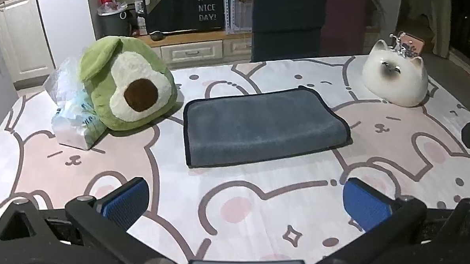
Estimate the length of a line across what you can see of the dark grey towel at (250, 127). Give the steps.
True size ~ 30.0 cm
Opposite edges: (183, 136), (340, 116)
Size in pixels = sqrt((340 - 183)**2 + (136 - 116)**2) = 158 px
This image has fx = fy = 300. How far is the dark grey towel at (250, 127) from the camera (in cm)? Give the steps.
Depth = focal length * true size / size in pixels = 300 * 30.0 / 158 = 57.0 cm
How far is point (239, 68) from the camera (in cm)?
76.6
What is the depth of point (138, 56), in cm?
55.1
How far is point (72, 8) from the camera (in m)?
1.847
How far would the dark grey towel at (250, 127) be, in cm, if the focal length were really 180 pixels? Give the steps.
Depth = focal length * true size / size in pixels = 180 * 30.0 / 158 = 34.2 cm
